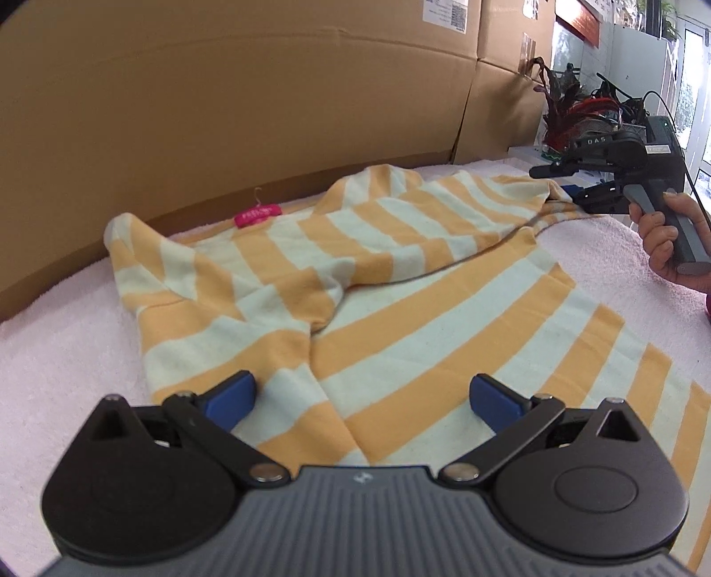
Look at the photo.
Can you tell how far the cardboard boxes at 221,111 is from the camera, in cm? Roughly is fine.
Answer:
That's 21 centimeters.
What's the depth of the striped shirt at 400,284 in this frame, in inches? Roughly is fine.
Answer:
The depth is 8 inches.
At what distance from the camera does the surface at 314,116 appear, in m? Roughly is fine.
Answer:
0.26 meters, roughly.
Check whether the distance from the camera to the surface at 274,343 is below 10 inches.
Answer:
yes
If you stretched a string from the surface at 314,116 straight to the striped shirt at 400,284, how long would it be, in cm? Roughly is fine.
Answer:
About 17 centimeters.
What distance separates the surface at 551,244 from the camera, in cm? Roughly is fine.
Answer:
I'd estimate 26 centimeters.
